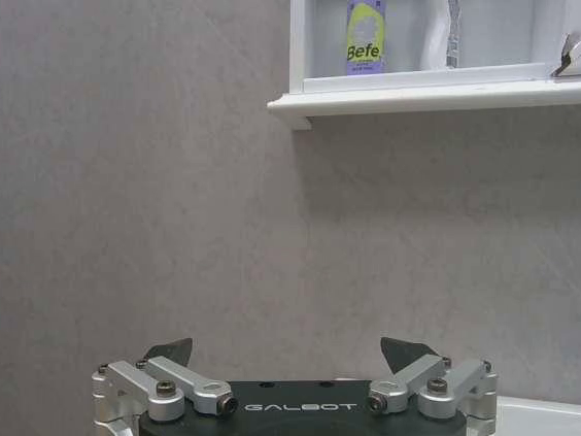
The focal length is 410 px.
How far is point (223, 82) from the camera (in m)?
0.611
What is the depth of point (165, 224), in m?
0.662
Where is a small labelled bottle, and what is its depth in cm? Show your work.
Location: (366, 18)
Edges: (347, 37), (383, 37)
Size in the image = 383 - 347 = 36 px
Actual size: about 4.2 cm
Depth = focal length * actual size / size in the image = 410 * 4.2 / 36 = 47.8 cm
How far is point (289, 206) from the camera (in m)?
0.603
